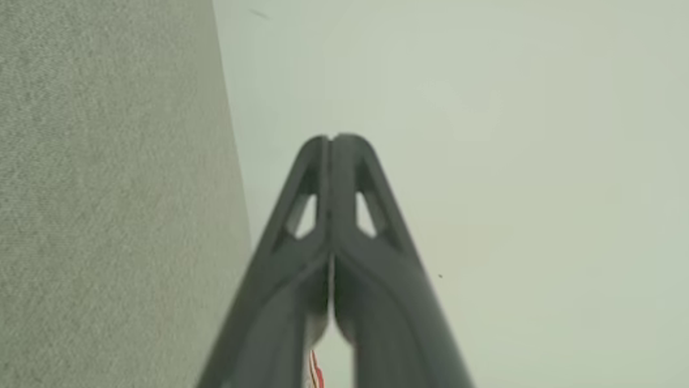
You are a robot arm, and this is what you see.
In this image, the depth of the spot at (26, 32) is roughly 0.212m.
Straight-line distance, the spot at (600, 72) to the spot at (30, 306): 0.509m.
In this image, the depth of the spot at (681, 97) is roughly 0.572m.
